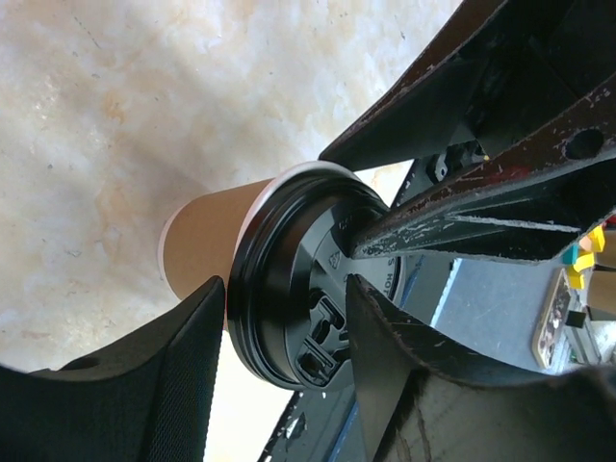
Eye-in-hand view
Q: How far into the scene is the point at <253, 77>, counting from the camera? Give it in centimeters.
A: 25.3 cm
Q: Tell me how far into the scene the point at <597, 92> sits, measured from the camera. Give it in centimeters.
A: 11.4 cm
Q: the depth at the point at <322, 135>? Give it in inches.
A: 11.8 in
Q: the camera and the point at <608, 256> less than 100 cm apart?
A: yes
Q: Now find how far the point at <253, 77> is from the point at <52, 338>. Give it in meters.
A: 0.180 m
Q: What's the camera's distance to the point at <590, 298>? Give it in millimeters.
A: 791 mm
